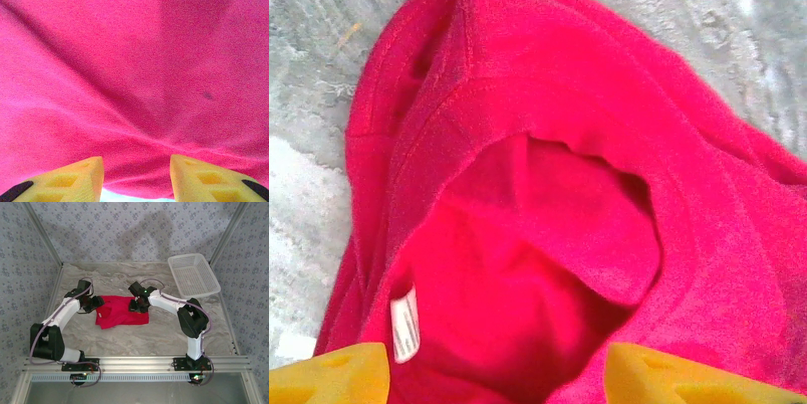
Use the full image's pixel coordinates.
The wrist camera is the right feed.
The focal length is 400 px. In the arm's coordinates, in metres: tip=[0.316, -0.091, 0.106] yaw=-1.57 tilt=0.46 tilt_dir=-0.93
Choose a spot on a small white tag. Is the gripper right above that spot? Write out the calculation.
Small white tag: pixel (404, 328)
Spot straight below the gripper: (427, 272)
Offset right in the image ≈ -0.012 m
Offset up in the image ≈ -0.018 m
Image right, in the arm's axes = (cos(yaw), sin(yaw)) = (cos(-1.57), sin(-1.57)) = (0.001, -1.000)
Image up, in the arm's axes = (-sin(yaw), cos(yaw)) = (1.000, 0.001)
Move = offset right * image right + offset up * image up = -0.012 * (0.001, -1.000) + (-0.018) * (1.000, 0.001) = (-0.018, 0.012) m
New position = tip + move = (0.316, -0.091) + (-0.018, 0.012) = (0.298, -0.079) m
Length of the move = sqrt((-0.018)^2 + 0.012^2) = 0.022 m
Lined up (within 0.02 m)? 0.022 >= 0.02, so no
